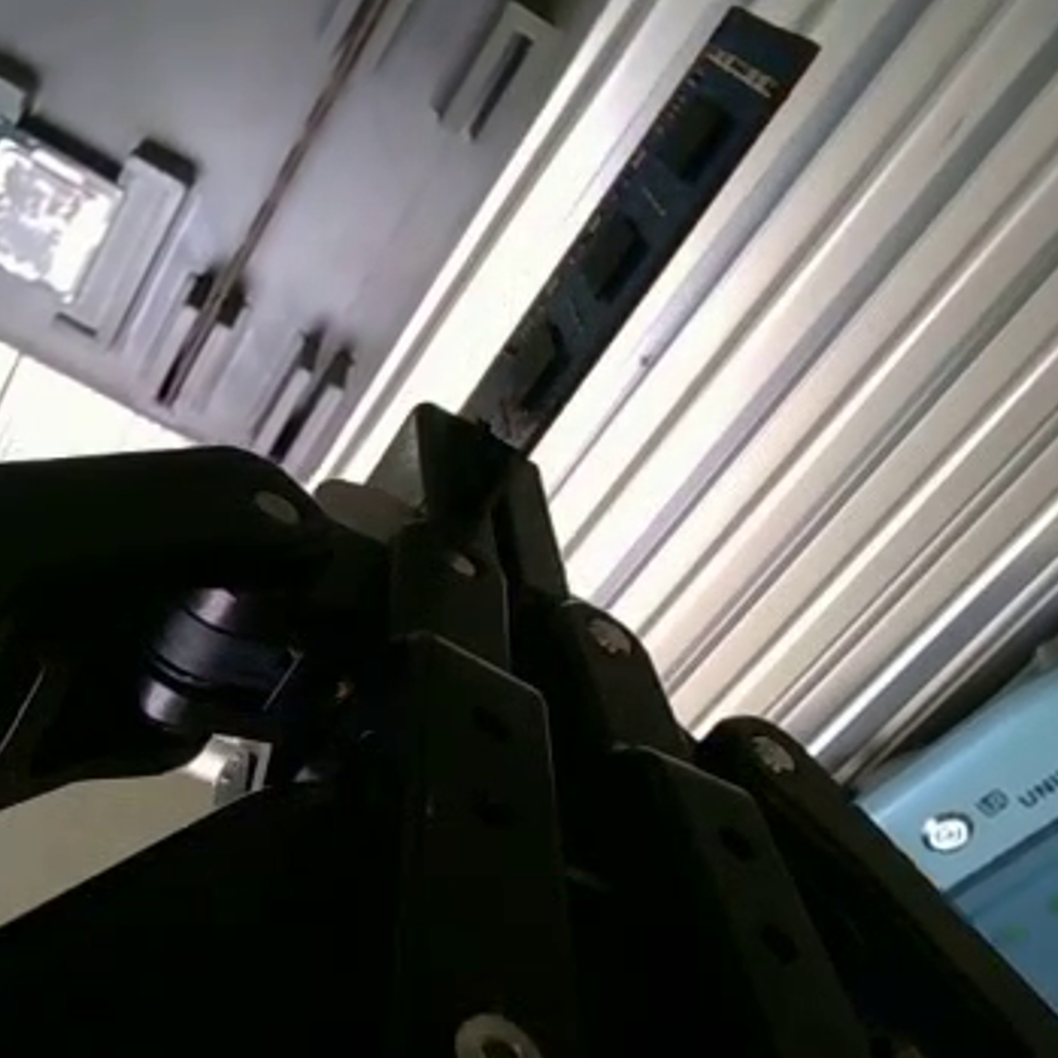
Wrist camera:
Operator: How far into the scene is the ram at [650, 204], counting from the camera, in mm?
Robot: 141
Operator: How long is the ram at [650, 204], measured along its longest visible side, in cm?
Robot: 6
